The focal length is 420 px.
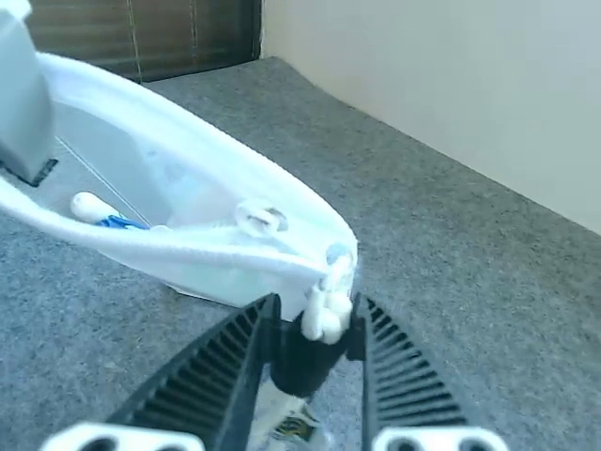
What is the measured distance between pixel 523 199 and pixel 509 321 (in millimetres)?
170

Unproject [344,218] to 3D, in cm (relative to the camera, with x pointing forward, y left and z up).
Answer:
(38.3, -3.0, 0.7)

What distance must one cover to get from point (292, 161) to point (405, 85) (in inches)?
6.60

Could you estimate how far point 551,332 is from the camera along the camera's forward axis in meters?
0.30

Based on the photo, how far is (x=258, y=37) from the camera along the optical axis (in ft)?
2.25

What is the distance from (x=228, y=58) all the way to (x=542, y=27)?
0.47m

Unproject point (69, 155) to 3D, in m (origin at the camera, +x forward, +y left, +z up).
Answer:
(0.147, 0.083, 0.024)

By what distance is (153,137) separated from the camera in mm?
111

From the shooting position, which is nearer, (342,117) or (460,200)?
(460,200)

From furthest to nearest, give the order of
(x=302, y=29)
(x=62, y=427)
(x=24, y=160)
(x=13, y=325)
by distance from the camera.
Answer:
(x=302, y=29) → (x=13, y=325) → (x=62, y=427) → (x=24, y=160)

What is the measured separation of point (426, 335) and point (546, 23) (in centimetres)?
28.7

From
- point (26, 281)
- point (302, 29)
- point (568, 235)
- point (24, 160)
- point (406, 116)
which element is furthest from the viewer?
point (302, 29)

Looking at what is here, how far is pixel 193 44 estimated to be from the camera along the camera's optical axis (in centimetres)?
63.8

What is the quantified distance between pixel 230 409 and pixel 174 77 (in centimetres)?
61.8

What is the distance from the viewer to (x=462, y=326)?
0.30m

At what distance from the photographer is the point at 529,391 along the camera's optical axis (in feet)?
0.86

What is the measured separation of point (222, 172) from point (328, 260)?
36 millimetres

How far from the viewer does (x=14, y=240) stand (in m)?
0.33

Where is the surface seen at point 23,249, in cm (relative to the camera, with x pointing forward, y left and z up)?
(32.6, 22.1, -1.8)

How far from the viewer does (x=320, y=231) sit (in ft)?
0.37

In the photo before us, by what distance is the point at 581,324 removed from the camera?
1.002 ft

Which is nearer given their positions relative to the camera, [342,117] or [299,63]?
[342,117]
